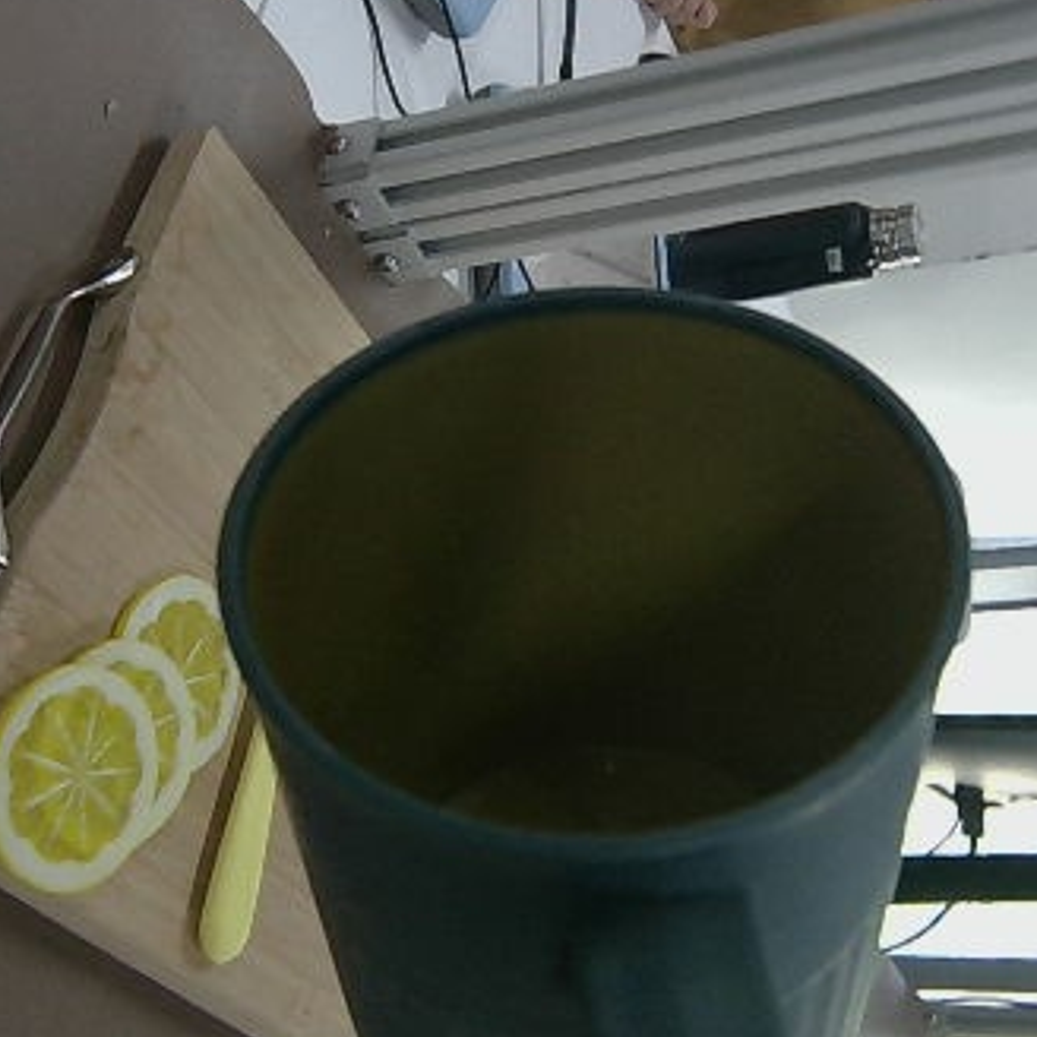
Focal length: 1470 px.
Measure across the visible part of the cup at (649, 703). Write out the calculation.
Real size: about 6.2 cm
Edge pixels: (257, 703), (931, 703)
Size in pixels = 931 - 257 = 674 px
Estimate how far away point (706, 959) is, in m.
0.115
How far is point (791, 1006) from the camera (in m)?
0.143
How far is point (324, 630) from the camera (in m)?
0.182
